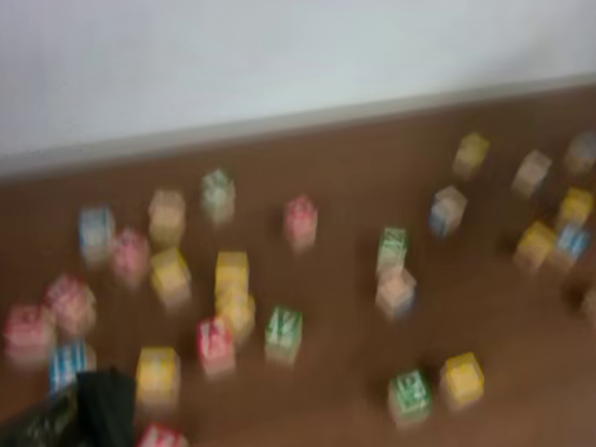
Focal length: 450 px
the block @ (286,323) length (centimetres): 5.7
the block @ (286,323) grip opening (centimetres): 3.9
dist the cube @ (449,206) to the block @ (286,323) (centimetres): 24.7
